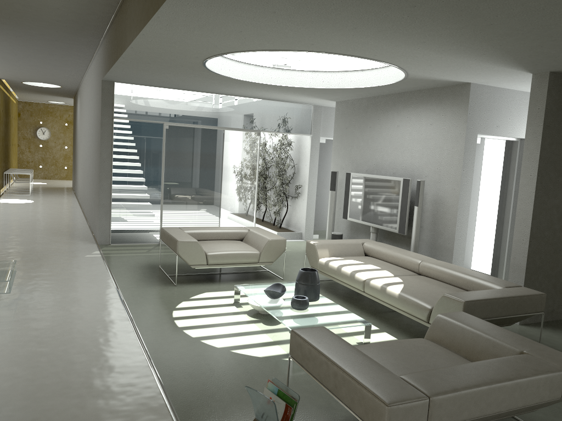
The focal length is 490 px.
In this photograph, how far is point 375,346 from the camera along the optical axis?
3291 millimetres

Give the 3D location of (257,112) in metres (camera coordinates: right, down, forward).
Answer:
(-0.43, -1.83, 9.04)

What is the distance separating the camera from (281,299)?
5022 millimetres

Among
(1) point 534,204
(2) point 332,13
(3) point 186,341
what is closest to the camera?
(2) point 332,13

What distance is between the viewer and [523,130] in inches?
253

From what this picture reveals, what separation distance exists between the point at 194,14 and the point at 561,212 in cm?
437

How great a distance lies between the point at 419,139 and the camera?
22.2 ft

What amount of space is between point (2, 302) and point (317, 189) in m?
6.34

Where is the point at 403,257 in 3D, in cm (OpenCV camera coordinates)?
(146, 56, 583)

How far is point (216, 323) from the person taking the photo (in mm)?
4767

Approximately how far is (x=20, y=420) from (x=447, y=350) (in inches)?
108

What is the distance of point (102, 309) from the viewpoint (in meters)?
4.95

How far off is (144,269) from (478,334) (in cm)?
466

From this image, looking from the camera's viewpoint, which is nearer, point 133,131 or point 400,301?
point 400,301

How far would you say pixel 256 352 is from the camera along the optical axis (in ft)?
13.5

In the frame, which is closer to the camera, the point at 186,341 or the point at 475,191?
the point at 186,341

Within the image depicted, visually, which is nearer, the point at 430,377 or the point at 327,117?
the point at 430,377

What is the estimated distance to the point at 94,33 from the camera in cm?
725

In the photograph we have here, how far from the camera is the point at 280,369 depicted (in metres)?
3.82

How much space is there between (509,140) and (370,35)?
11.2 feet

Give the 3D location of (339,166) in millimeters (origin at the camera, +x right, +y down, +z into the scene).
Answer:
(1036, -774, 8631)

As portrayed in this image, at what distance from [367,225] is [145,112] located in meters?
4.15

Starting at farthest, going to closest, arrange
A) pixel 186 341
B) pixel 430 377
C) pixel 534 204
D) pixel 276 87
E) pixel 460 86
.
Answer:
pixel 276 87, pixel 460 86, pixel 534 204, pixel 186 341, pixel 430 377
